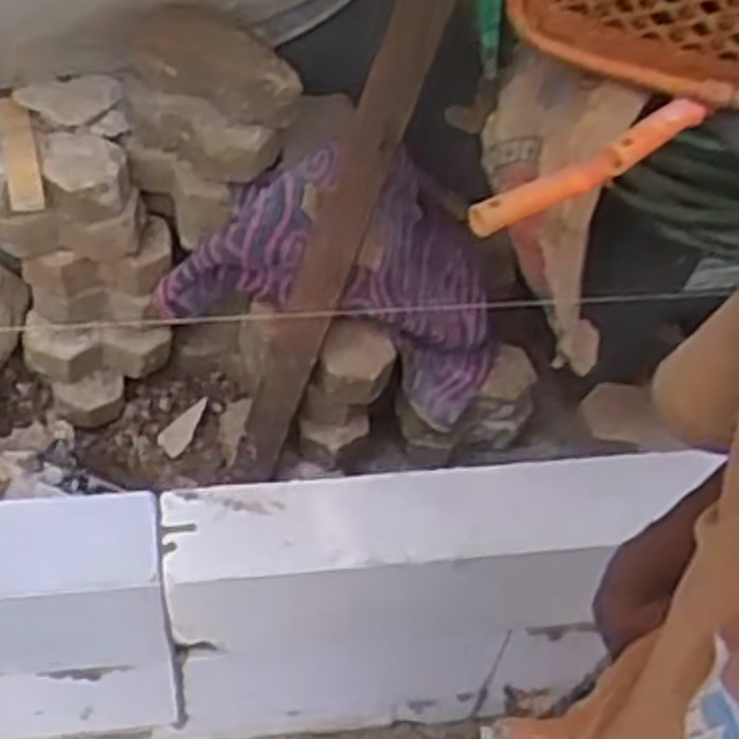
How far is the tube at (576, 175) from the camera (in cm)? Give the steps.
Endpoints: (470, 231), (706, 106)
True size ≈ 25.7 cm
Apparent size = sqrt((706 - 470)^2 + (231 - 106)^2) = 267 px
Focal length ≈ 1120 px
Depth = focal length * true size / apparent size = 1120 * 25.7 / 267 = 107.8 cm
